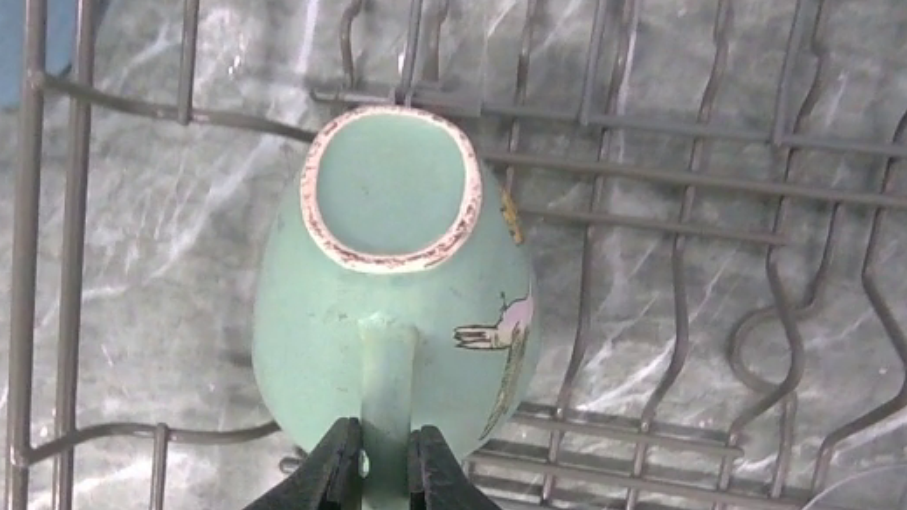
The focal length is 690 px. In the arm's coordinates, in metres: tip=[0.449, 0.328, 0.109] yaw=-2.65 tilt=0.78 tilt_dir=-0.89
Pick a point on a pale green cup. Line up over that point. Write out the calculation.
Pale green cup: at (387, 275)
Spot straight below the gripper: (402, 432)
Error right in the image ≈ -0.003 m
Error up in the image ≈ 0.035 m
Image right, in the arm's axes = (cos(yaw), sin(yaw)) = (cos(-2.65), sin(-2.65)) = (-0.882, -0.472)
Image up, in the arm's axes = (-sin(yaw), cos(yaw)) = (0.472, -0.882)
Move = error right × image right + error up × image up = -0.003 × (-0.882, -0.472) + 0.035 × (0.472, -0.882) = (0.019, -0.029) m
Goal = tip + move = (0.449, 0.328) + (0.019, -0.029) = (0.468, 0.299) m
Length of the move = √(0.019² + (-0.029)²) = 0.035 m
Lined up already (within 0.02 m)? 0.035 ≥ 0.02, so no
